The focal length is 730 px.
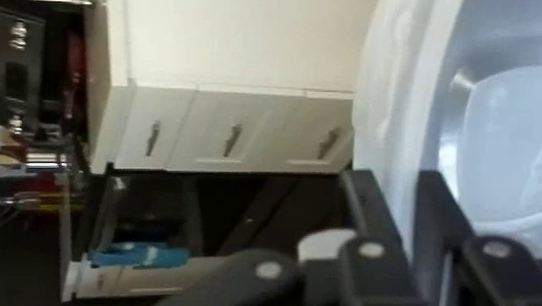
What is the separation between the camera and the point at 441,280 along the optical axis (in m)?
0.144

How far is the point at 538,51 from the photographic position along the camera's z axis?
0.226 metres

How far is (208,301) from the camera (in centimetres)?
11.3

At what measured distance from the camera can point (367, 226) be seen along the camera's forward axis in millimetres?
140

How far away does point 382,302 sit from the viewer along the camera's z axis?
0.105 m

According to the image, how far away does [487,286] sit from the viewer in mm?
117

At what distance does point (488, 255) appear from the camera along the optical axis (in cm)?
12.7

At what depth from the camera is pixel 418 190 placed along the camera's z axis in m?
0.162
